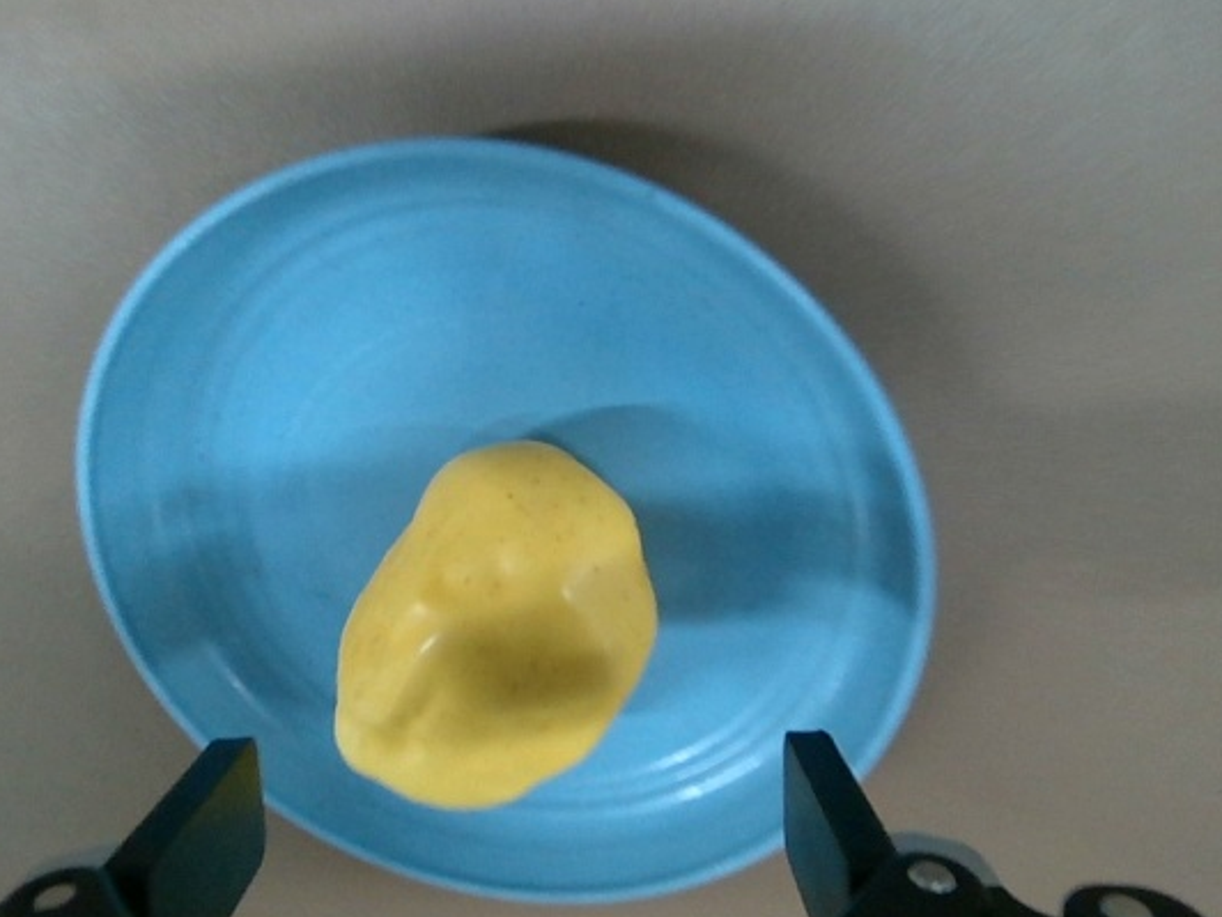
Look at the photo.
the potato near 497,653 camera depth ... 0.187 m
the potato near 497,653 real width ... 0.062 m
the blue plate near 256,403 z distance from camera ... 0.216 m
